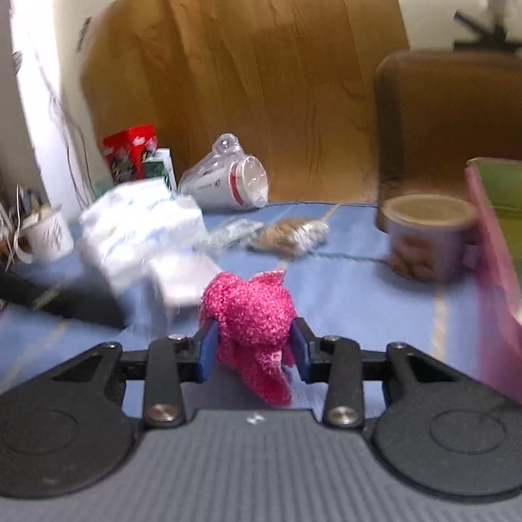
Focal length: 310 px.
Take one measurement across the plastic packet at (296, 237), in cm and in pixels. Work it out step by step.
Actual span ≈ 7.7 cm
Endpoints: (256, 235), (324, 240)
Apparent span = sqrt((324 - 256)^2 + (240 - 235)^2) = 68 px
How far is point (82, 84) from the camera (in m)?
0.657
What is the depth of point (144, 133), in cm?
55.3
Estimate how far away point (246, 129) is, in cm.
54.4
